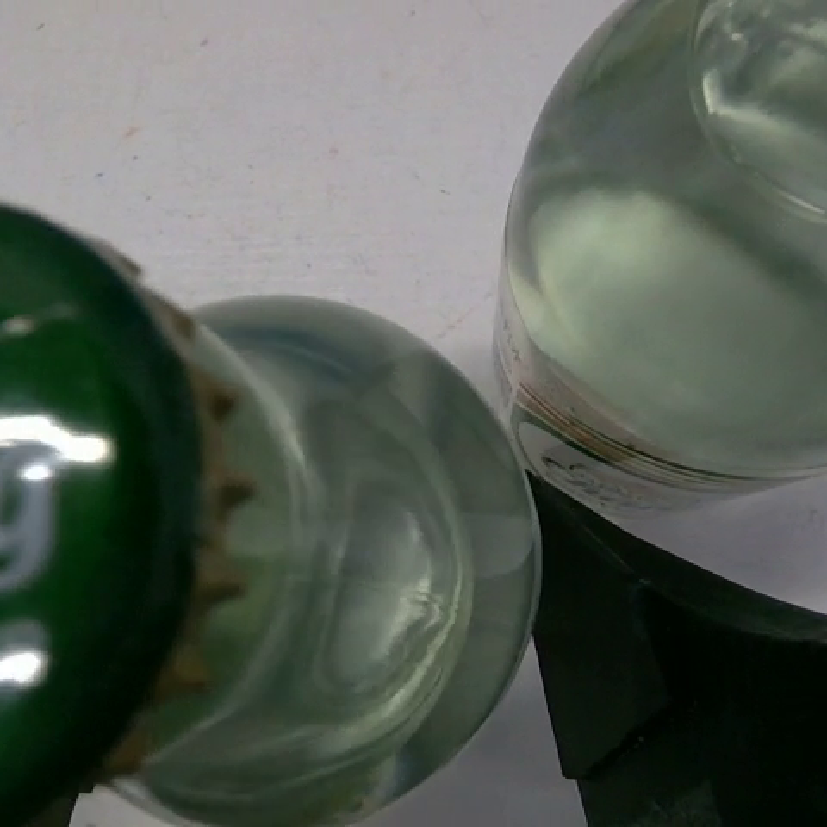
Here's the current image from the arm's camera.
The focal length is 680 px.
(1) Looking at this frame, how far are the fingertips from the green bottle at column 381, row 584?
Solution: Close to 0.068 m.
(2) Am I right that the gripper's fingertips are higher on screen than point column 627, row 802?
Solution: Yes.
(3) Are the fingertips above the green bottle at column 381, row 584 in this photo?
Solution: Yes.
